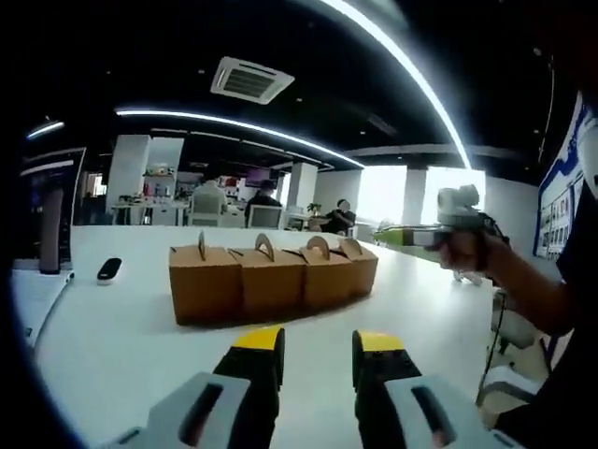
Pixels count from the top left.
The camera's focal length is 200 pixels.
The depth of point (312,136) is 3.90 m.
Of point (349,174) and point (246,140), the one farther from the camera is point (349,174).
Of point (332,276) and point (361,121), the one in front from the camera's view is point (332,276).
The estimated depth of point (397,190) from the camera is 4.44 m.
Point (180,182) is at a depth of 4.45 m.
